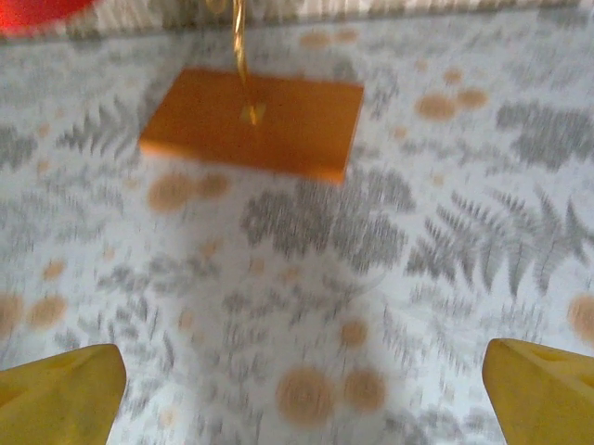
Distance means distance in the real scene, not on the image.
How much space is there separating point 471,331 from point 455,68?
29.8 cm

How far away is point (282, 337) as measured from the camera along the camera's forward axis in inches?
10.59

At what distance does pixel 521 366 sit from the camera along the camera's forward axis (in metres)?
0.08

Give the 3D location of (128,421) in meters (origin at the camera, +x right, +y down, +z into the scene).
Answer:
(-0.118, 0.138, 0.248)

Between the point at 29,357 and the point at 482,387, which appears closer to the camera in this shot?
the point at 482,387

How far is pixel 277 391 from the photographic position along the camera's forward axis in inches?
9.86

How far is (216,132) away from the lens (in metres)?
0.36

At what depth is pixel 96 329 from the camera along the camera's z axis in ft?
0.93

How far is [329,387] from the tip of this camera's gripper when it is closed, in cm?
17.6

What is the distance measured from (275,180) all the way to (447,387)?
0.22 meters

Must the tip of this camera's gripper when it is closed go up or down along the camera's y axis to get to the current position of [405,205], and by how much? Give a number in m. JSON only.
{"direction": "up", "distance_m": 0.050}

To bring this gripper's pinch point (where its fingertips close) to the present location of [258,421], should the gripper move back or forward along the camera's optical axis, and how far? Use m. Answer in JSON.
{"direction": "forward", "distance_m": 0.149}

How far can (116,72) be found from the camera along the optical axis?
454 mm

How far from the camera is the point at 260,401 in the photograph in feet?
0.81

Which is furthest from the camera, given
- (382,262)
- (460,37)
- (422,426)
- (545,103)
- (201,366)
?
(460,37)

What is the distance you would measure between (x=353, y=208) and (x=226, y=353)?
0.16 metres

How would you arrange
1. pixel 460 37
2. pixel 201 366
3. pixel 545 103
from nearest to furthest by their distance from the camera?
pixel 201 366 < pixel 545 103 < pixel 460 37

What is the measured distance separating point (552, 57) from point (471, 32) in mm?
94

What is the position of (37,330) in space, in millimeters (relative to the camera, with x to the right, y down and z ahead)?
(-210, 87, 287)

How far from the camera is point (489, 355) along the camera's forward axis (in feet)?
0.30

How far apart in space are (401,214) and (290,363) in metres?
0.15

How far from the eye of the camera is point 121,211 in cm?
34.1

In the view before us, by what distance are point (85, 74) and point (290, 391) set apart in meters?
0.46

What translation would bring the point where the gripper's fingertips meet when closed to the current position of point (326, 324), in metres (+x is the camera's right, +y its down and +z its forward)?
(0.019, 0.041, 0.178)

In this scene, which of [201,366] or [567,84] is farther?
[567,84]

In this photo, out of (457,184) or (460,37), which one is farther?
(460,37)

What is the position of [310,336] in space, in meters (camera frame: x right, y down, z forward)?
(0.008, 0.085, 0.268)
